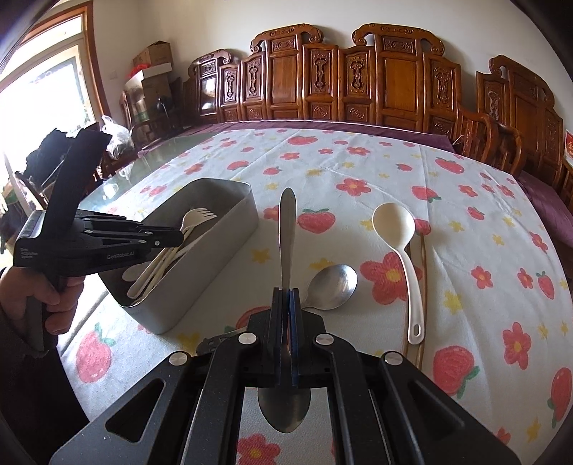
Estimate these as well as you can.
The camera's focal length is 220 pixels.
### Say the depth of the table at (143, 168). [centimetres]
62.8 centimetres.

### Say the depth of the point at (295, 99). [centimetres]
115.7 centimetres.

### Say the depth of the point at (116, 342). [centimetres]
17.8 centimetres.

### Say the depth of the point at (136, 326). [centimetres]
19.4 centimetres.

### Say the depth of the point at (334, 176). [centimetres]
37.2 centimetres.

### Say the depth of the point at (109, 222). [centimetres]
17.3 centimetres.

